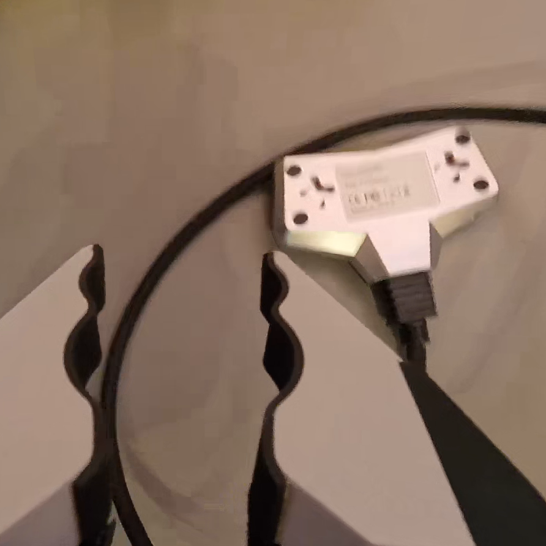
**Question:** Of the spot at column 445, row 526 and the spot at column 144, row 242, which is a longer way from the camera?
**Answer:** the spot at column 144, row 242

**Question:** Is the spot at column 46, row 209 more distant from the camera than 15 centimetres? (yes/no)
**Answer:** yes

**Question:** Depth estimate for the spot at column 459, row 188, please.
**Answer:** about 23.8 centimetres

